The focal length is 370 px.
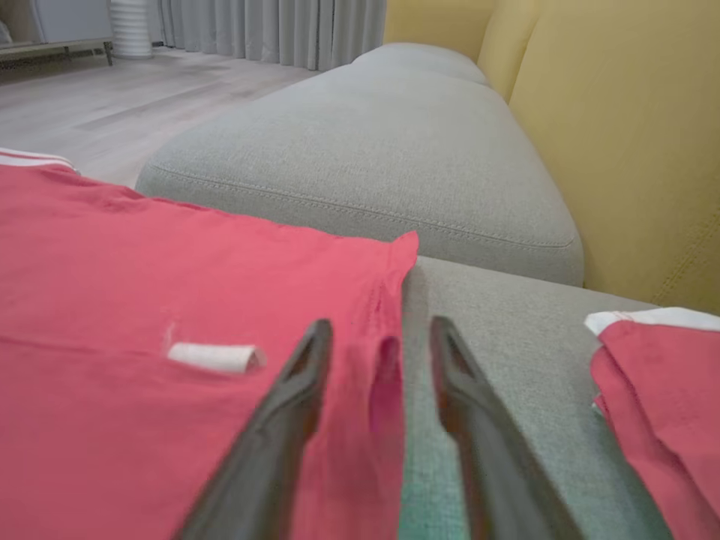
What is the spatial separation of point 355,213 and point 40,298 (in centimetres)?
28.0

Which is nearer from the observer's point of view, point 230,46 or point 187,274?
point 187,274

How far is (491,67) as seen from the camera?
5.208 feet

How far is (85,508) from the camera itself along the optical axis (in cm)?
9.5

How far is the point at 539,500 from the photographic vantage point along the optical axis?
58 mm

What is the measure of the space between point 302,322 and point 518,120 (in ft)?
3.56

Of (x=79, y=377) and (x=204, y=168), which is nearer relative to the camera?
(x=79, y=377)

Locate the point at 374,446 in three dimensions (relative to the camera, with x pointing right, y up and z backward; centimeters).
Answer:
(0.5, -5.8, -11.7)

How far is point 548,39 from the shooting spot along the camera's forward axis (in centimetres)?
94.4

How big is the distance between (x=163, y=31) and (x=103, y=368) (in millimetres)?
4124

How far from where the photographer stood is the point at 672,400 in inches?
4.77

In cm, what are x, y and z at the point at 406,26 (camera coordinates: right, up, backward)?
(28.0, 144.3, -227.4)

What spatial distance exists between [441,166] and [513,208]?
10.4 centimetres

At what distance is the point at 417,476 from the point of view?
118mm

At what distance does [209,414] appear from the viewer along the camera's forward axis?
4.82 inches

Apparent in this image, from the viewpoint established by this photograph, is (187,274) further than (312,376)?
Yes

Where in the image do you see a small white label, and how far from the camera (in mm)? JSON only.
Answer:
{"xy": [214, 358], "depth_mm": 140}

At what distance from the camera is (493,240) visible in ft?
1.26
